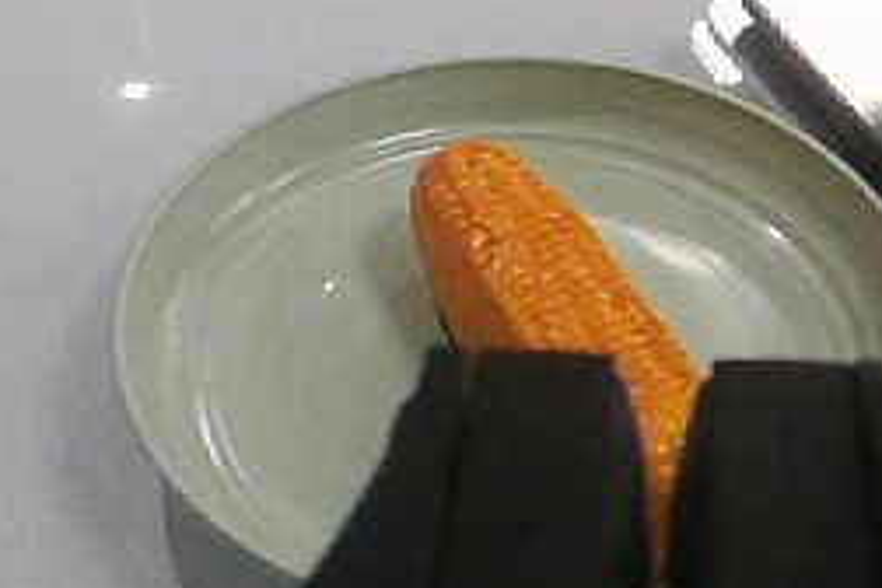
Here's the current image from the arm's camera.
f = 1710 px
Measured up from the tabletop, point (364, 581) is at 24.2 centimetres.
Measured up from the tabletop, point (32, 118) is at 0.0 centimetres.
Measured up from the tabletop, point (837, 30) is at 4.1 centimetres.
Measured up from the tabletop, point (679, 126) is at 2.2 centimetres.
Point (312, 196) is 1.7 centimetres above the tabletop.
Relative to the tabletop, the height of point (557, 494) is 24.0 centimetres.
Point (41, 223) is 0.0 centimetres above the tabletop.
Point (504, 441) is 23.8 centimetres above the tabletop.
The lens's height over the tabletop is 31.4 centimetres.
